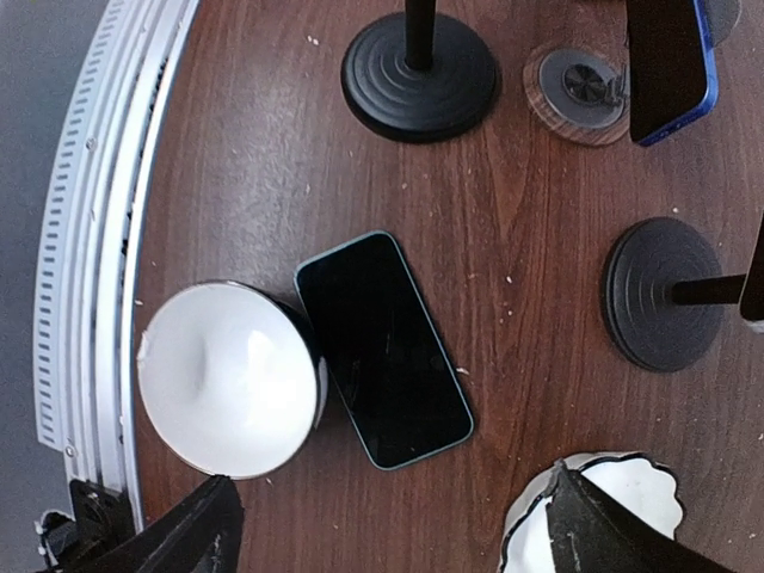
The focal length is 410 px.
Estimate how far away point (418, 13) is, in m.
0.20
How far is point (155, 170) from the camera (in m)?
0.28
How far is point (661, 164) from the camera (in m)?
0.26
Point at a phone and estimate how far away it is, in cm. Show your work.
Pixel: (390, 369)
Opposite edges: (337, 246), (428, 455)
Apparent size = sqrt((428 - 337)**2 + (455 - 246)**2) = 228 px
Real size ~ 14.8 cm
Distance from the camera = focal length * real size / apparent size = 410 * 14.8 / 228 = 26.6 cm
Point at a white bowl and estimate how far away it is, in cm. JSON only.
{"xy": [232, 381], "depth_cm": 20.8}
